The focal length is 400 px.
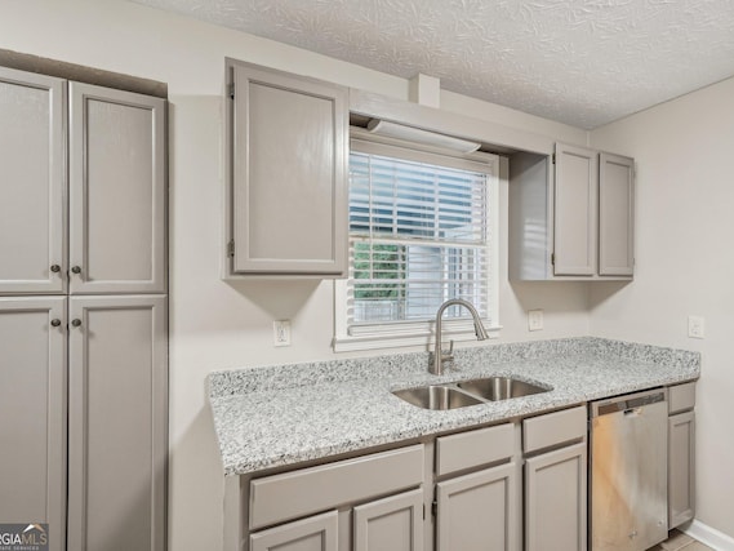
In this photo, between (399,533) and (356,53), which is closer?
(399,533)

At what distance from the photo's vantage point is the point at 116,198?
1574 millimetres

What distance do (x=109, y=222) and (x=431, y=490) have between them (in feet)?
5.15

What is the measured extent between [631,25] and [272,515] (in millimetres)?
2236

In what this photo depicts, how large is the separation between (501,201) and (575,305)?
3.12 ft

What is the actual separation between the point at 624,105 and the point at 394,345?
6.52 feet

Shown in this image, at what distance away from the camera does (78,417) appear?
4.94ft

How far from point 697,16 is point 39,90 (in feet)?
8.17

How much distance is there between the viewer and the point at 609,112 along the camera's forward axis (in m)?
2.45

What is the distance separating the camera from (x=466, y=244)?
237cm

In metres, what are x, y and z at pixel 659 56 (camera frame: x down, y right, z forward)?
(-1.02, 1.36, 1.80)

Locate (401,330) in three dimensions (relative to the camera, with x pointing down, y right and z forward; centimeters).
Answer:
(30, 19, 216)

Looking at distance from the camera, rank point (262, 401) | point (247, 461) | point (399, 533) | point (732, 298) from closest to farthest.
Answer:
point (247, 461) < point (399, 533) < point (262, 401) < point (732, 298)

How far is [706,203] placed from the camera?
2.09 meters

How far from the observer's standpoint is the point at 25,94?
144 centimetres

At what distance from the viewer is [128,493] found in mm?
1582

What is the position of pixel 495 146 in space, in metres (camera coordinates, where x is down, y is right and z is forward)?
(-0.72, 0.72, 2.19)

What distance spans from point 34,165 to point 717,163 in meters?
3.10

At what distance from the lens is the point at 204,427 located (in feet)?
5.62

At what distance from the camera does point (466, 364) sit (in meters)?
2.27

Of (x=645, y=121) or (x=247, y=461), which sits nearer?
(x=247, y=461)

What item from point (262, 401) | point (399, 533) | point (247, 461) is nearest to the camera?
point (247, 461)
